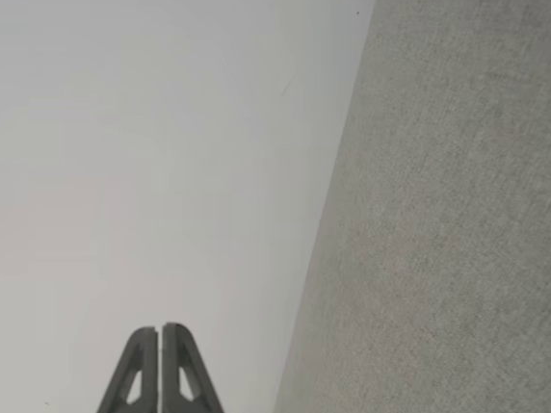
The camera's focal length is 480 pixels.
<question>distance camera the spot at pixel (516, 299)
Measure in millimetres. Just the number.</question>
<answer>206</answer>
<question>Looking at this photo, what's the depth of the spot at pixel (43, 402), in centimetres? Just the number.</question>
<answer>57.9</answer>
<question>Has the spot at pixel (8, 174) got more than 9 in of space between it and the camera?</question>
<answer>yep</answer>
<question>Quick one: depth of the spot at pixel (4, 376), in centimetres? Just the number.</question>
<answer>55.6</answer>
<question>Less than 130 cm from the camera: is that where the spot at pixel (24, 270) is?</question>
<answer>yep</answer>
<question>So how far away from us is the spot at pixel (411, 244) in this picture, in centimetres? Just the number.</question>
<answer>28.0</answer>
